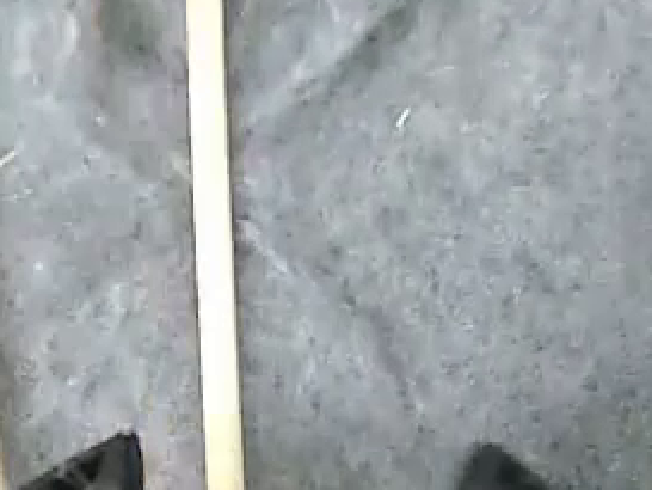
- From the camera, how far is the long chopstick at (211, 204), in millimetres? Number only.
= 167
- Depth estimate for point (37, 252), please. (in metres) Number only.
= 0.163
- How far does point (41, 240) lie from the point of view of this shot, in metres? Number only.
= 0.164
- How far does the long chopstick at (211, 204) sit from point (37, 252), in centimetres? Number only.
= 2.8
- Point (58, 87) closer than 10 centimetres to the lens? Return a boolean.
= false
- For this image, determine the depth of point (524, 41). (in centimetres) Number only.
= 17.8
